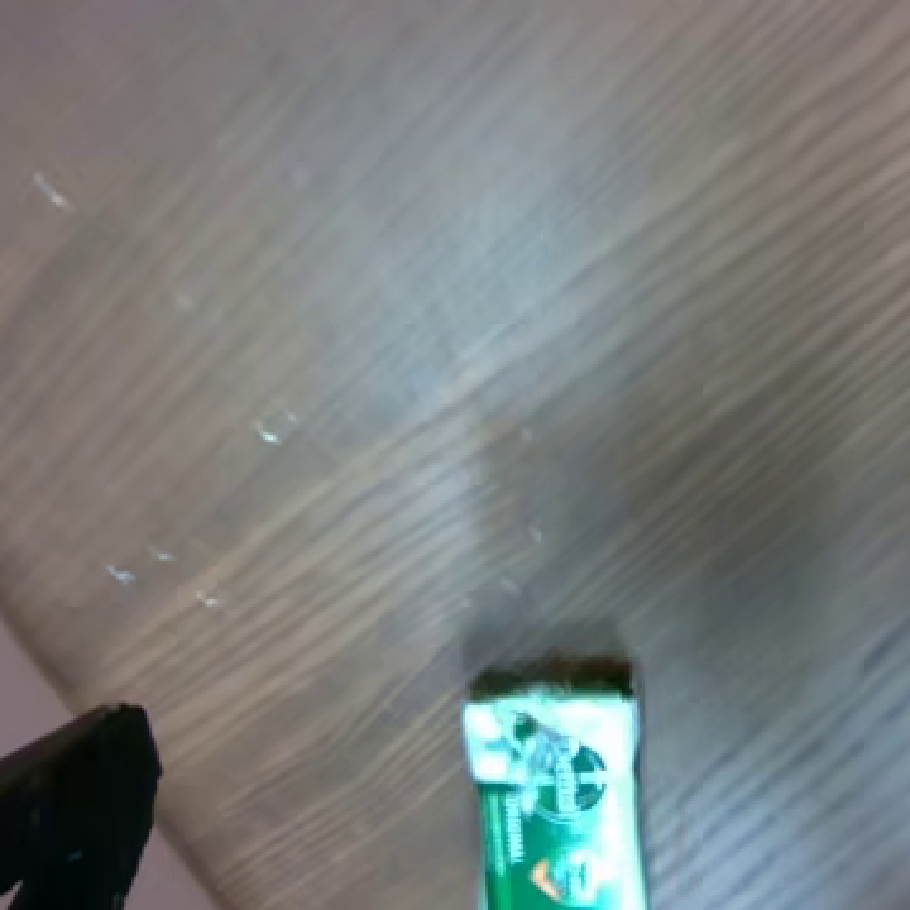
The green packet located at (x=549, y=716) sits 17.4 centimeters from the gripper's fingertips.
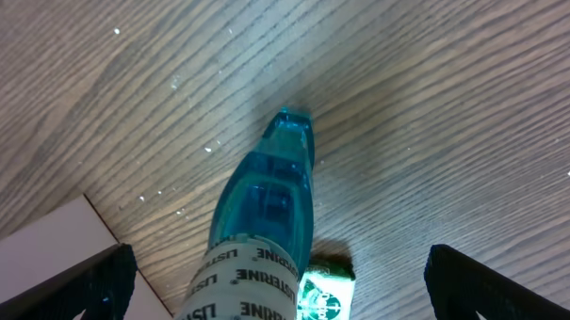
The green packet sits 16.1 centimeters from the gripper's fingertips.
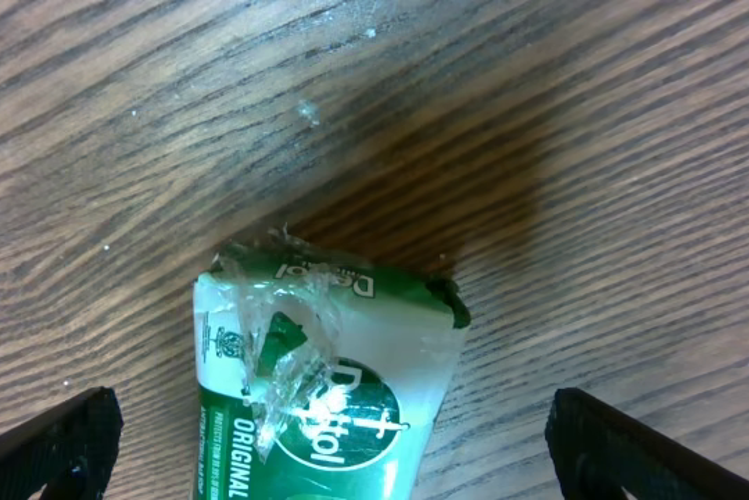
The green packet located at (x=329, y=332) sits 2.0 centimeters from the gripper's fingertips.
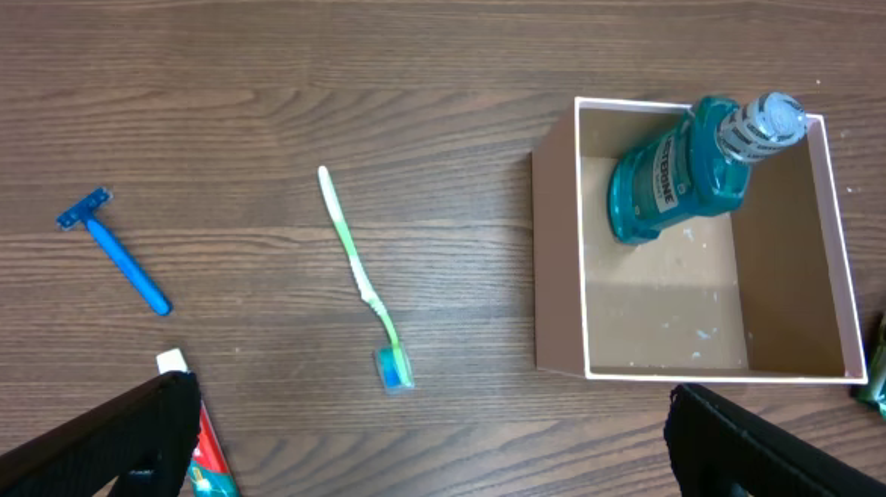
The Listerine bottle sits 27.9 centimeters from the gripper's fingertips.
